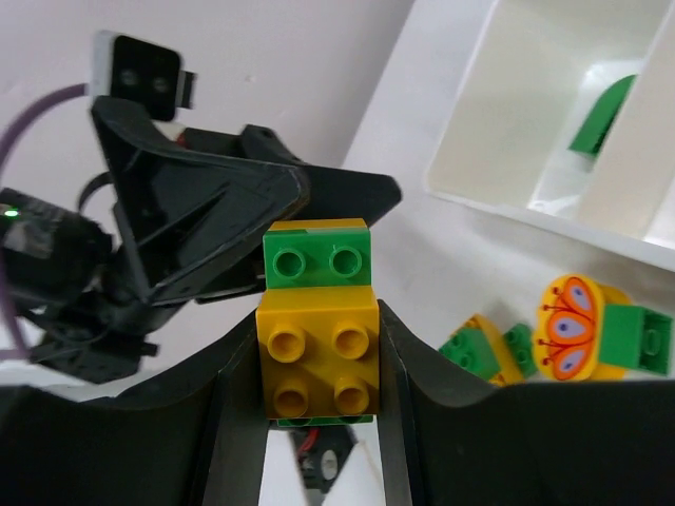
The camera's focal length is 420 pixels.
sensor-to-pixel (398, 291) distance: 44 centimeters
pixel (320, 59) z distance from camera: 63 centimeters
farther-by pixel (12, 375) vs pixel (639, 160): 10 centimeters
